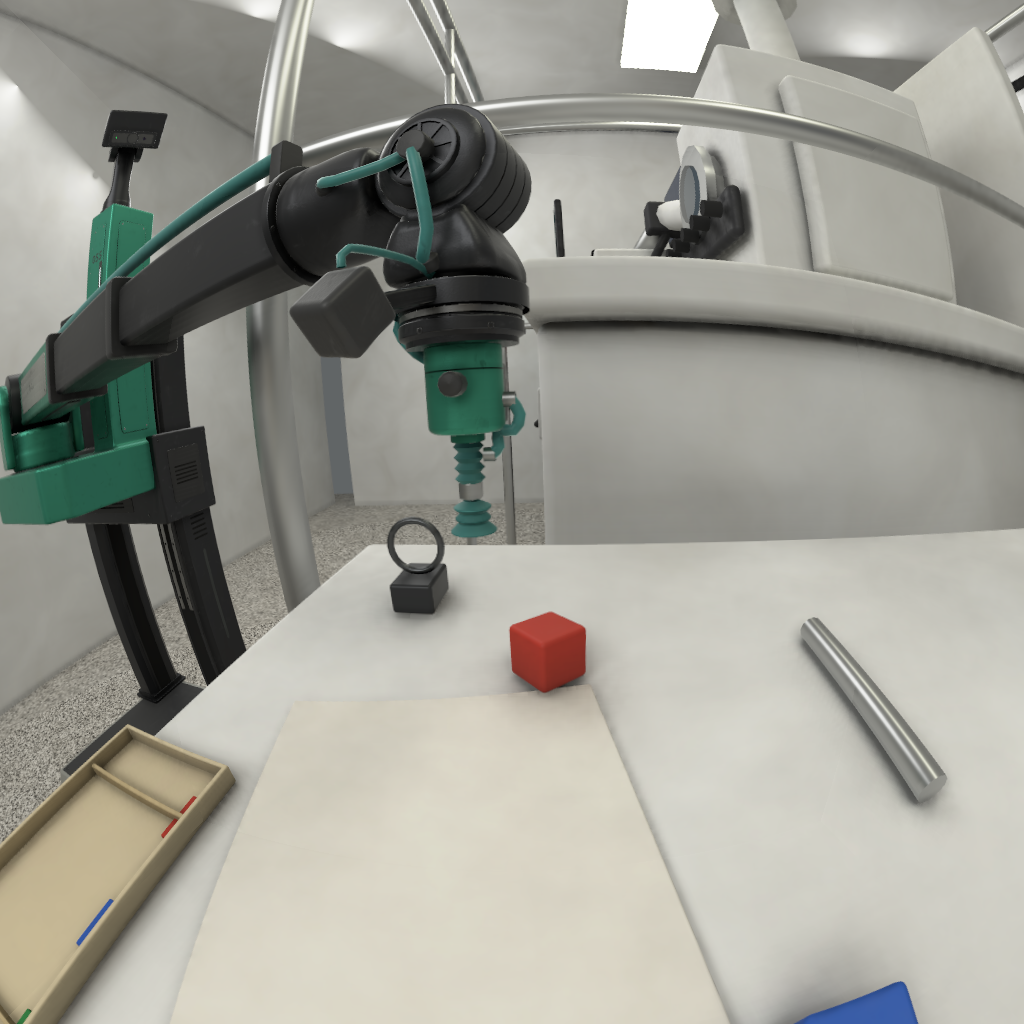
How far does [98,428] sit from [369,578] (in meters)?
0.65

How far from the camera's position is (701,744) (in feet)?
0.65

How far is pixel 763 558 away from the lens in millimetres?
418

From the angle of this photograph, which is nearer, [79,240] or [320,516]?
[79,240]

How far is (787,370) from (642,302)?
0.884 feet

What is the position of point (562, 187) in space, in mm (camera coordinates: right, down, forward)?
(409, -2625, 3035)

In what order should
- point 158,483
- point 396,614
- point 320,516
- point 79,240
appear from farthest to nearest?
point 320,516
point 79,240
point 158,483
point 396,614

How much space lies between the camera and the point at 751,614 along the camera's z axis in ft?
1.04

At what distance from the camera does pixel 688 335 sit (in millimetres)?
604

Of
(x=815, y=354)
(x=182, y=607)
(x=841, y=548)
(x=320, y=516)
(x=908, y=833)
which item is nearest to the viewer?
(x=908, y=833)

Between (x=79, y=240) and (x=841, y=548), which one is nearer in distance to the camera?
(x=841, y=548)

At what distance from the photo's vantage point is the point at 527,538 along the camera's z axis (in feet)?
9.59

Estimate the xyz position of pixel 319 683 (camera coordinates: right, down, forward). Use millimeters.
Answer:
(-124, 111, 262)

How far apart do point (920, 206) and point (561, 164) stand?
10.317 ft

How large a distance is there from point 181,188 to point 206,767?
10.763ft

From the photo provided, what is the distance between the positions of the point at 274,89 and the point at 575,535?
0.79 m

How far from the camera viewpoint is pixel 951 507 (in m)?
0.60

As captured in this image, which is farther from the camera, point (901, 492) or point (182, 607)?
point (182, 607)

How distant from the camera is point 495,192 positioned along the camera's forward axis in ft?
0.59

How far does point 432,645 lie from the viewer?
309 mm

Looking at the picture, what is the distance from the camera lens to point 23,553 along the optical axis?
114.9cm

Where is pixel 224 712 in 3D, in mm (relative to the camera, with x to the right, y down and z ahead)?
(-178, 124, 224)

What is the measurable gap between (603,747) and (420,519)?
22.3cm
